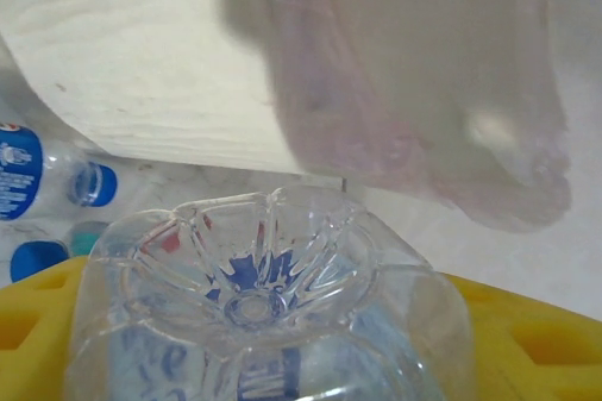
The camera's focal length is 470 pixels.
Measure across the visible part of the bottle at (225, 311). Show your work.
Actual span ~ 6.1 cm
Opposite edges: (75, 311), (466, 311)
Span in the image = 466 - 75 = 391 px
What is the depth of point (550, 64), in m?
0.120
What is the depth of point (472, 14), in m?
0.119
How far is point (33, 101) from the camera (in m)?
0.285
